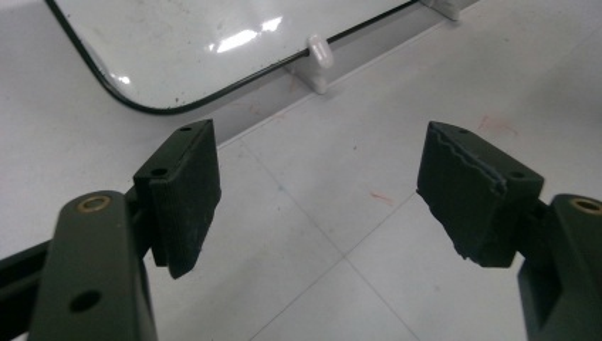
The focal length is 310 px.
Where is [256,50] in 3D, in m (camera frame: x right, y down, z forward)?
(-0.026, -0.068, 0.175)

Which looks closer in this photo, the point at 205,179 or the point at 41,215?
the point at 205,179

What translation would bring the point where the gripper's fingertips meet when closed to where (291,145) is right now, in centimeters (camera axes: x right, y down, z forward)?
(-1.1, -1.1, 8.3)

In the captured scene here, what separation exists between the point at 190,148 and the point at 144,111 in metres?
0.08

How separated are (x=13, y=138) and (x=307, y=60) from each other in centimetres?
17.8

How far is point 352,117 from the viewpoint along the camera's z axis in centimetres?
20.9

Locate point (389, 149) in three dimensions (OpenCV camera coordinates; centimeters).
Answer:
(5.7, -1.3, 19.7)

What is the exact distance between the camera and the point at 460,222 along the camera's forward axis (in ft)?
0.29

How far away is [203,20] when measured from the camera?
160 mm

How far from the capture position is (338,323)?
0.14 metres

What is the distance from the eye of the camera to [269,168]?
0.18 metres

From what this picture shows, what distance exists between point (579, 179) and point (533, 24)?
0.594 ft

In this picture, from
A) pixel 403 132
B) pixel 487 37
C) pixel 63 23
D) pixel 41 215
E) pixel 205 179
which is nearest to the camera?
pixel 205 179

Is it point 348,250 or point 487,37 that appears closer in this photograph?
point 348,250

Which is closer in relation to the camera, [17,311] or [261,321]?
[17,311]

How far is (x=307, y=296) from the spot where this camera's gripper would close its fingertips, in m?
0.07

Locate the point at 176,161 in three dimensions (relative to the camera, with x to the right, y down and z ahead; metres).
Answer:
(-0.033, -0.002, 0.080)

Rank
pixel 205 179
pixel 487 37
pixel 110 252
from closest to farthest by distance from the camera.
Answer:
1. pixel 110 252
2. pixel 205 179
3. pixel 487 37

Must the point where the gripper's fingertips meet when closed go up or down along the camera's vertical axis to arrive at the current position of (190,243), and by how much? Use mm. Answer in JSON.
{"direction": "down", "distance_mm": 24}

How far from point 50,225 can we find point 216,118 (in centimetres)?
10.3

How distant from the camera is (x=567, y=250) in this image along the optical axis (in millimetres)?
61

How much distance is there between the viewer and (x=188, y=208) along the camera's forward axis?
0.08m

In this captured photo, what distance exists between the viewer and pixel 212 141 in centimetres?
10.3

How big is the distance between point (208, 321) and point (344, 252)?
7.1cm

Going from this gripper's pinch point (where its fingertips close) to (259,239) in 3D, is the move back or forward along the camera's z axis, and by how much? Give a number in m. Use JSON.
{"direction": "forward", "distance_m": 0.049}

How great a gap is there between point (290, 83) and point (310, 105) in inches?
0.99

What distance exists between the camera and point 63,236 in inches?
2.46
